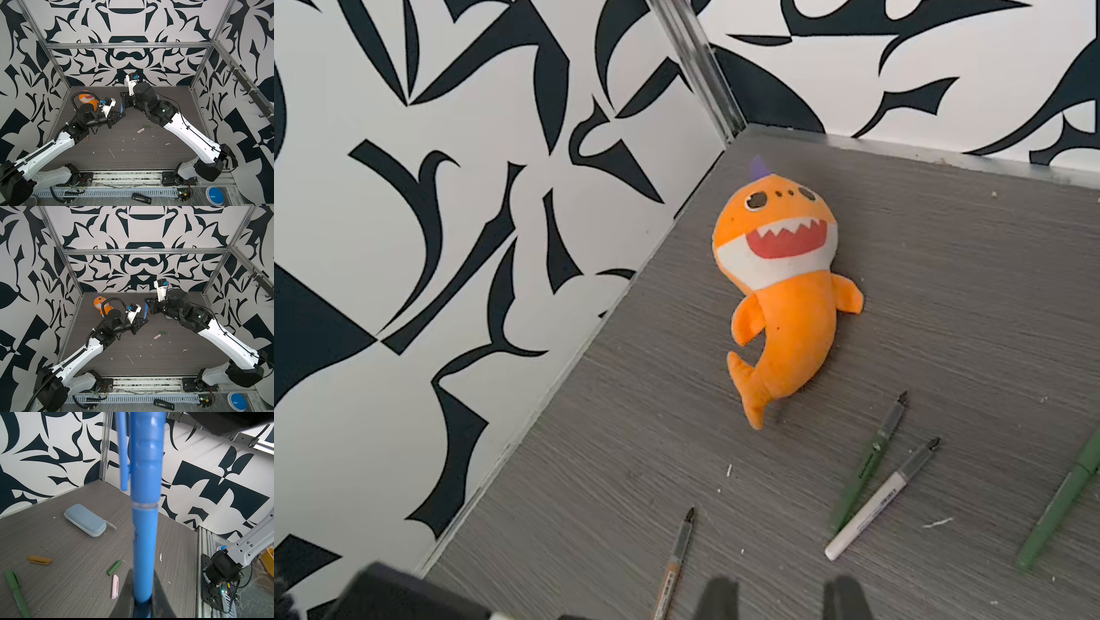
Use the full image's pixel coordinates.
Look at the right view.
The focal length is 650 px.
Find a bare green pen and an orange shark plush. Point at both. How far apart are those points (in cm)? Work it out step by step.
Bare green pen: pixel (870, 459), depth ≈ 53.0 cm
Orange shark plush: pixel (786, 305), depth ≈ 59.0 cm
Difference across the image ≈ 13.2 cm
Depth difference = 59.0 - 53.0 = 6.0 cm
Total distance = √(difference across the image² + depth difference²) = √(13.2² + 6.0²) = 14.5 cm
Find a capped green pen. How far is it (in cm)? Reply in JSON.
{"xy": [1076, 486], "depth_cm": 46.2}
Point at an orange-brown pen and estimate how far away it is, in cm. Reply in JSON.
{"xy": [671, 580], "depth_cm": 53.1}
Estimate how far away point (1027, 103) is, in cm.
64.5
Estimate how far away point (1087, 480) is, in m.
0.469
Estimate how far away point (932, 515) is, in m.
0.495
